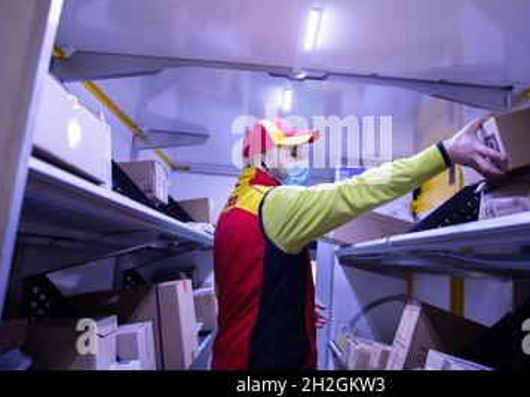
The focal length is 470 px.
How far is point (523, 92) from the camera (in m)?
1.861
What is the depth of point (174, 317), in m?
1.586
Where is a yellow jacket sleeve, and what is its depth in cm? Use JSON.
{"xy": [342, 199], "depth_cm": 121.9}
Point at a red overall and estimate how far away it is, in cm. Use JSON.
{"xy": [260, 289], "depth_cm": 128.9}
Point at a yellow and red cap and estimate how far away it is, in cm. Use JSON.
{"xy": [275, 136], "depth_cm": 154.2}
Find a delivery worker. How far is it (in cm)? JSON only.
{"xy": [290, 229], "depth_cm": 126.1}
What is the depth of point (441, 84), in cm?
184.5
